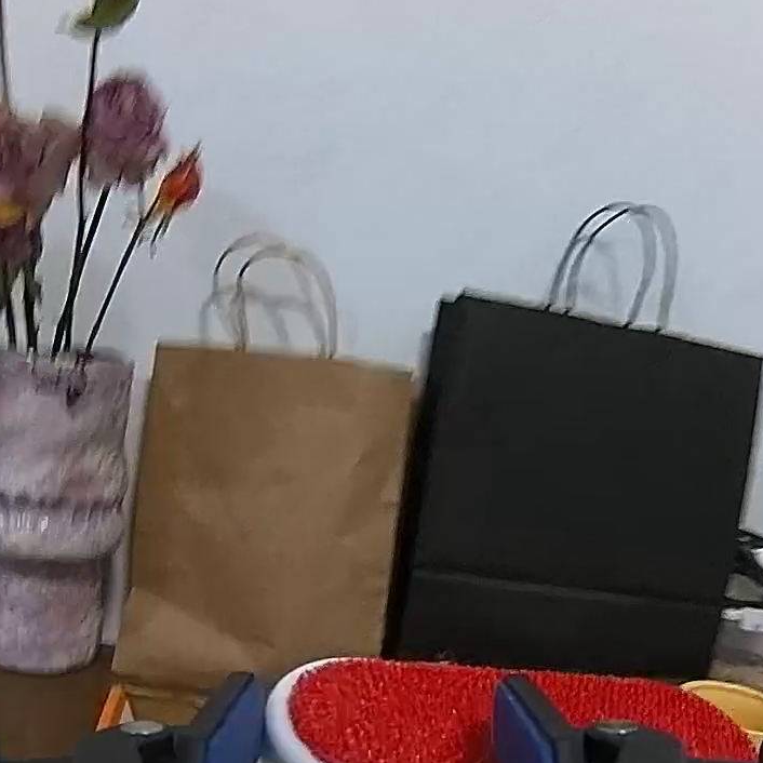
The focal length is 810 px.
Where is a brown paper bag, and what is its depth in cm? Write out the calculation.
Location: (270, 458)
Edges: (140, 455), (400, 489)
Size in pixels = √((400 - 140)² + (489 - 455)²) = 262 px
Physical size ≈ 20.5 cm
Depth = focal length × physical size / size in pixels = 810 × 20.5 / 262 = 63.4 cm
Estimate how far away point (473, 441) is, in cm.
56.3
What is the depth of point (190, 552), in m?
0.606
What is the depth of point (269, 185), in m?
0.623
